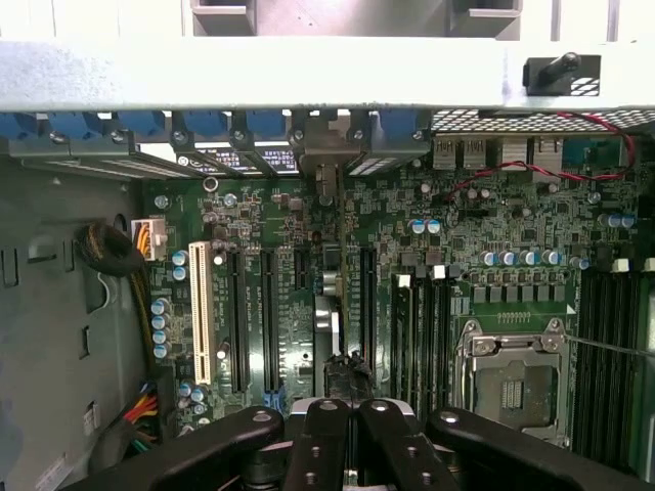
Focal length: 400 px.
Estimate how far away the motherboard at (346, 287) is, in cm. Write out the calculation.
Actual span ≈ 31.7 cm
Opposite edges: (150, 271), (642, 313)
Apparent span = sqrt((642 - 150)^2 + (313 - 271)^2) = 494 px
Depth = focal length * actual span / apparent span = 400 * 31.7 / 494 = 25.7 cm
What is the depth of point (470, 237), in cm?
25.4
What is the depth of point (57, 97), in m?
0.095
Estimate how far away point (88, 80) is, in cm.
9.4
